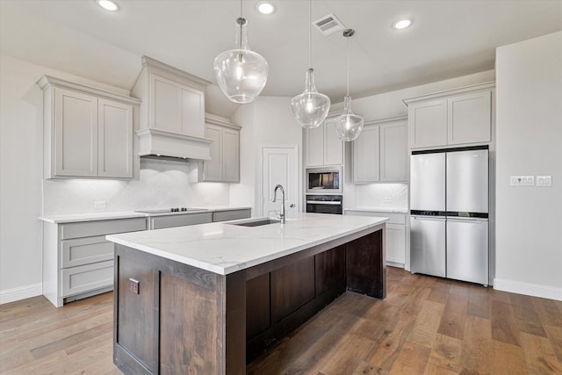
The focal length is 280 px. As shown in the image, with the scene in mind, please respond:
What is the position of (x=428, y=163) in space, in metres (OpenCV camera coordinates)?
(2.01, -0.32, 3.74)

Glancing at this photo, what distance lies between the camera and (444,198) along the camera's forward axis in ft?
11.9

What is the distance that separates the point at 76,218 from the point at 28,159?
36.5 inches

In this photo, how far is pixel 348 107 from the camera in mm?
3100

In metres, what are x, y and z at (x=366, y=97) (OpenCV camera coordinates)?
(1.55, -1.64, 4.98)

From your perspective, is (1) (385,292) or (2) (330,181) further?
(2) (330,181)

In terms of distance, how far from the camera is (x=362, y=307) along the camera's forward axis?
2781 millimetres

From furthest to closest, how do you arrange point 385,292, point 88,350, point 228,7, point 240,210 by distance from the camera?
1. point 240,210
2. point 385,292
3. point 228,7
4. point 88,350

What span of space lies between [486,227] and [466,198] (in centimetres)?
40

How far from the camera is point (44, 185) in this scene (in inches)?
126

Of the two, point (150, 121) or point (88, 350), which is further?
point (150, 121)

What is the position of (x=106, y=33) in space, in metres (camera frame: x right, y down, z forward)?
(-1.93, -1.70, 3.04)

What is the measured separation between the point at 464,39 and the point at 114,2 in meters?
3.62

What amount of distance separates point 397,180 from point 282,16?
2.90 meters

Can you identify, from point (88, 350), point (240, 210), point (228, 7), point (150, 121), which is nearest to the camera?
point (88, 350)

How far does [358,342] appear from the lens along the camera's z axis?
2146 millimetres

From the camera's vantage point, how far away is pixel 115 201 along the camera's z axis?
12.2ft

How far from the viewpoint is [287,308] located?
2283 millimetres

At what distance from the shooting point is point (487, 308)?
9.05 feet

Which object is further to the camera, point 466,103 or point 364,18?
point 466,103

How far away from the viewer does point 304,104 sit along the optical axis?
2.58 metres

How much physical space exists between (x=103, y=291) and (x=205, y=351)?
261 centimetres

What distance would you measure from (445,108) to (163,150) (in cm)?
388
